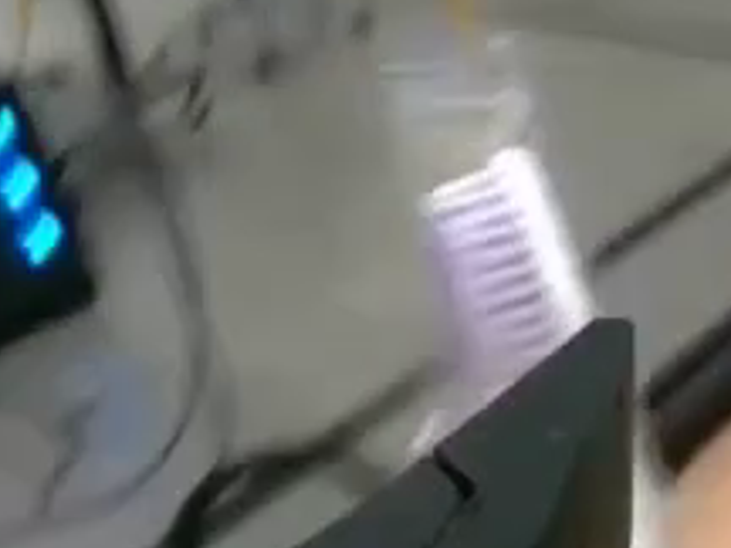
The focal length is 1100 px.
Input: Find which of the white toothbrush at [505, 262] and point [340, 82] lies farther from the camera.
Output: point [340, 82]
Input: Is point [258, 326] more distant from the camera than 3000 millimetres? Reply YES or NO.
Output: NO
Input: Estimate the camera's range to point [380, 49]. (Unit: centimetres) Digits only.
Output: 341.2
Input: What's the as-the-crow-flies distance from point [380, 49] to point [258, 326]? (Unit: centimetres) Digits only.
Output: 149.9
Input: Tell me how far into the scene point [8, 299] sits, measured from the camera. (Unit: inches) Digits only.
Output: 91.6
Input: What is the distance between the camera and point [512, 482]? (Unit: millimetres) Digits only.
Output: 72
